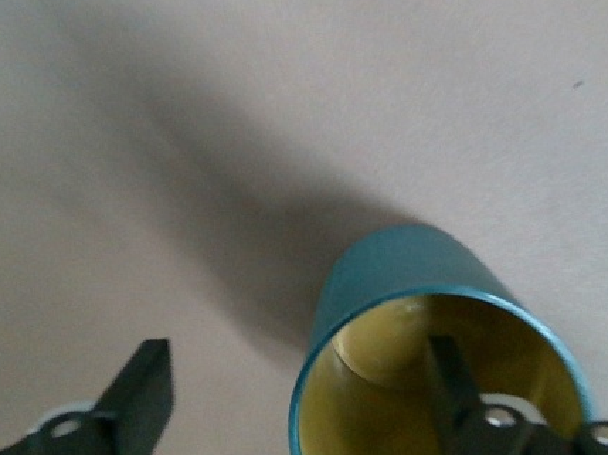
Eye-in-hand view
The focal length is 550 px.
Please report the left/right offset of the dark teal cup located at [407, 285] from the gripper. Use a full sentence.
The left-right offset of the dark teal cup located at [407, 285] with respect to the end effector is 1.2 in right.
What vertical jog, in the gripper's frame, puts the fingertips in line with the dark teal cup located at [407, 285]? Use a full sentence.
On the wrist cam picture, the dark teal cup located at [407, 285] is away from where the fingers aim, vertically, by 1.0 in up.
